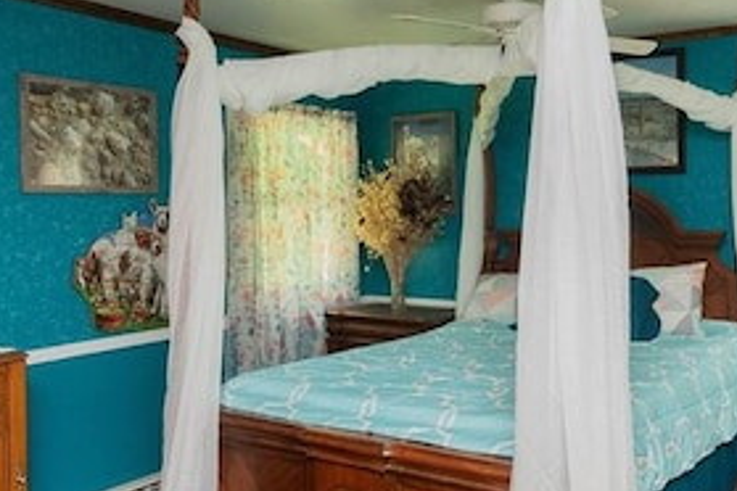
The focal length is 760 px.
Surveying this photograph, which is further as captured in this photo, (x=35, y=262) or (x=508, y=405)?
(x=35, y=262)

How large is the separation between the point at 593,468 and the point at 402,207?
301 cm

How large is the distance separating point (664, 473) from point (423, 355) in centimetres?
128

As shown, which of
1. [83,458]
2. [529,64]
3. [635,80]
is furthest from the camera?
[83,458]

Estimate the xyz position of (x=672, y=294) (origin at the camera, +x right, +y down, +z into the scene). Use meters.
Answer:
(1.50, 0.24, 3.55)

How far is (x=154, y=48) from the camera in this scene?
4.07 m

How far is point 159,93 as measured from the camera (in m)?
4.10

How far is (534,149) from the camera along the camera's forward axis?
1869 mm

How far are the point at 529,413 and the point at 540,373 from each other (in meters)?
0.10

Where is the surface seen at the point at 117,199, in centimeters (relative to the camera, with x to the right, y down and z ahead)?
(-117, -22, 397)

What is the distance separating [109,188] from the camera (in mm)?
3905

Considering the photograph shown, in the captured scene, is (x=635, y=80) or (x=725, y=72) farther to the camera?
(x=725, y=72)

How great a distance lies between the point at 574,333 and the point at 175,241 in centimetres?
143

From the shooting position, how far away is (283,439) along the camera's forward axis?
2.67m

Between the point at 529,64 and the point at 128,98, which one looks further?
the point at 128,98

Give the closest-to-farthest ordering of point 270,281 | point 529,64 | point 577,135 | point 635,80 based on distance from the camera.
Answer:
point 577,135 < point 529,64 < point 635,80 < point 270,281

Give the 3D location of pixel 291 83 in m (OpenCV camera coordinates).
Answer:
(-0.23, -0.55, 2.67)

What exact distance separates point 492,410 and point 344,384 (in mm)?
659

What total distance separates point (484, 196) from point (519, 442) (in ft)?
8.81

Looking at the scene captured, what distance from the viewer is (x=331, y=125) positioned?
15.9 ft

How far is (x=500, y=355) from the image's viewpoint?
3.29m

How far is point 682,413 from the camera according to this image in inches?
99.0

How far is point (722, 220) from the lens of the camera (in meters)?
3.81
